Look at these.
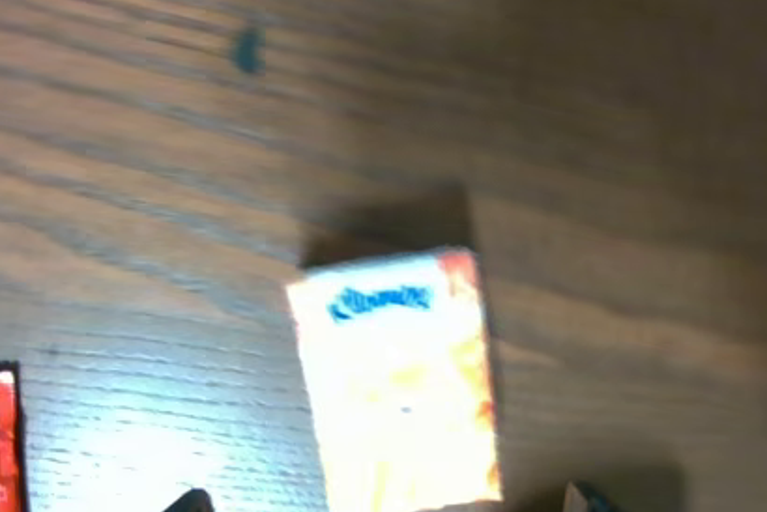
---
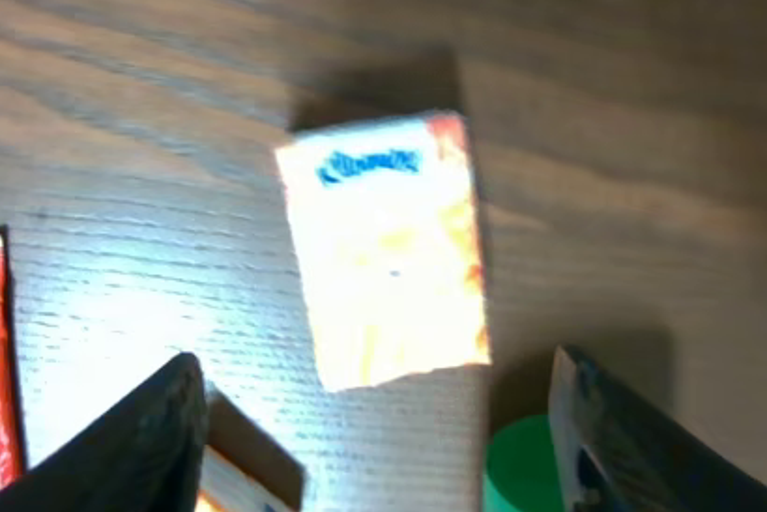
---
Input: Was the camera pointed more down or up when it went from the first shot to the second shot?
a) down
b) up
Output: a
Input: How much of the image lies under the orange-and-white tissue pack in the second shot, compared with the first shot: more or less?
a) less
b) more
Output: b
